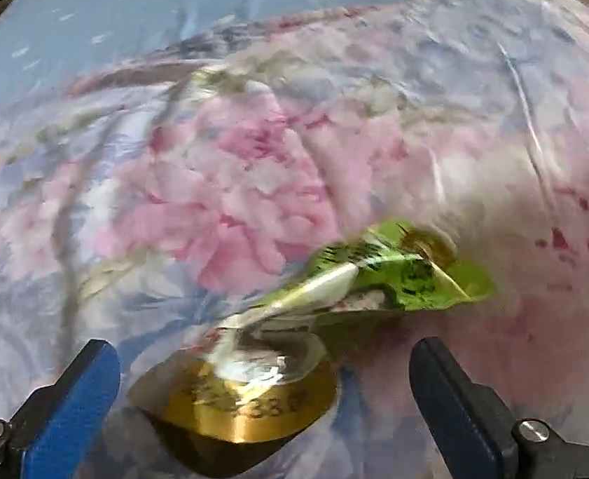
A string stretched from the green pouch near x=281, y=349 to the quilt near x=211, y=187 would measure 126 millimeters.
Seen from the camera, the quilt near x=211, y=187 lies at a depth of 221 millimeters.
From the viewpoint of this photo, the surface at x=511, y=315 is 147 millimeters away.
